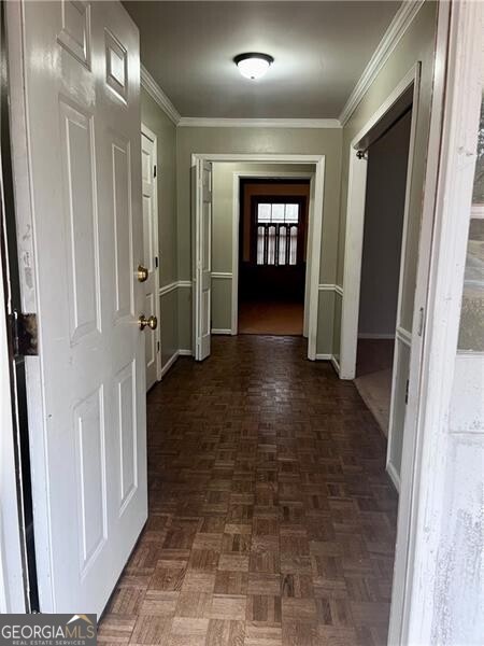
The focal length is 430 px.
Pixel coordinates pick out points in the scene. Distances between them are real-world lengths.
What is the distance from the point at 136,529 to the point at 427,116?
2113 millimetres

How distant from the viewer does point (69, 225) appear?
1.09 metres

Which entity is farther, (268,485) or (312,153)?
(312,153)

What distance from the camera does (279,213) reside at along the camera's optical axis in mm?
9992

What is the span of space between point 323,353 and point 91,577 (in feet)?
11.9

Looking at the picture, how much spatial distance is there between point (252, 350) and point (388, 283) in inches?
81.5

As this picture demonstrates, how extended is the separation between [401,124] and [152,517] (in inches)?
164

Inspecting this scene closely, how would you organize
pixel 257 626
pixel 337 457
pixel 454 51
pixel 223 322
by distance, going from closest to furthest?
1. pixel 454 51
2. pixel 257 626
3. pixel 337 457
4. pixel 223 322

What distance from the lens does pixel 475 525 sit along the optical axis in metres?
1.02

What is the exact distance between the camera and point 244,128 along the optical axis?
4.32 metres

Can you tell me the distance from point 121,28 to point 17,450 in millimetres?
1315

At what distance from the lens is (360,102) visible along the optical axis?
11.2 ft

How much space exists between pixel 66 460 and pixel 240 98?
3.46 meters

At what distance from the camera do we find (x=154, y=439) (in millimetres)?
2719

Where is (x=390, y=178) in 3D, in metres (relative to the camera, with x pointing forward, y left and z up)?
(5.36, -1.84, 1.78)

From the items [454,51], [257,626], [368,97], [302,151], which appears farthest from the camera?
[302,151]

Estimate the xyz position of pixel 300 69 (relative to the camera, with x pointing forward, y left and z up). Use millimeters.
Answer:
(3037, -409, 1769)

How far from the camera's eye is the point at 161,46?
8.93ft

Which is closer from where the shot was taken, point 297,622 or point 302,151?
point 297,622

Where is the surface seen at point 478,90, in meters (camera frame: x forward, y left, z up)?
(0.86, -0.47, 0.46)

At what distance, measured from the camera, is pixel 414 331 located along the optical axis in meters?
1.06

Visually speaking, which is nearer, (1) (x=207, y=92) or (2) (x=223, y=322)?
(1) (x=207, y=92)

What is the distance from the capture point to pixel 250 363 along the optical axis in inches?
177
